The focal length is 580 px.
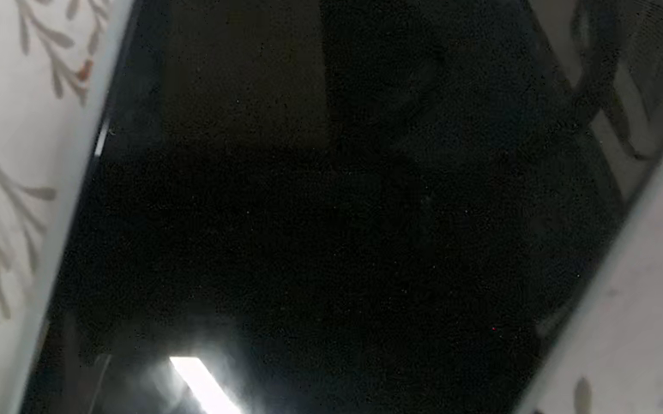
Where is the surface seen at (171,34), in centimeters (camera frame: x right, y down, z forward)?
(-2.2, -2.2, 7.4)

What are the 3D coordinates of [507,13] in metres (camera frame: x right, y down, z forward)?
(0.023, -0.025, 0.079)

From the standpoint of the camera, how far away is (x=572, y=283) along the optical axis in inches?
3.70

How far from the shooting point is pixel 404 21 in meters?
0.077

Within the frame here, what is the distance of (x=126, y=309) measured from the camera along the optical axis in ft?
0.283

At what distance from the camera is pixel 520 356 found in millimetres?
96

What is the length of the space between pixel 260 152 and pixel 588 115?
46 mm

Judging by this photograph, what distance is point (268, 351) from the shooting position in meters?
0.091

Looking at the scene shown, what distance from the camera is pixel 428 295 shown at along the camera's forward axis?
0.091m

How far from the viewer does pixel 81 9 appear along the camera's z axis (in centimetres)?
7.4

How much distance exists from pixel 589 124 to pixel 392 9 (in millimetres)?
32

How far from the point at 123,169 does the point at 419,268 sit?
45mm

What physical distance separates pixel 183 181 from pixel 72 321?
2.7 cm

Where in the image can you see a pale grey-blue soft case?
(337,224)

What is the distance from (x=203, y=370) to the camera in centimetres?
9.1
